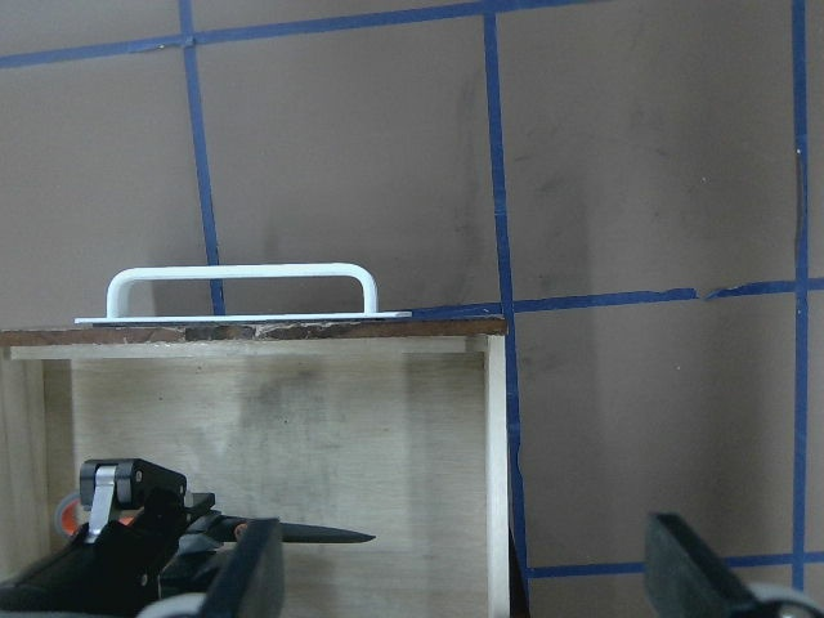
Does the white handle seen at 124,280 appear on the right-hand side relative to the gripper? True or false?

False.

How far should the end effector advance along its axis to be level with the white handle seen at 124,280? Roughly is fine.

0.22 metres.

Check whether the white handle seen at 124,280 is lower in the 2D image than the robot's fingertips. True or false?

False.

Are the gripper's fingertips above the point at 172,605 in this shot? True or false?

True.

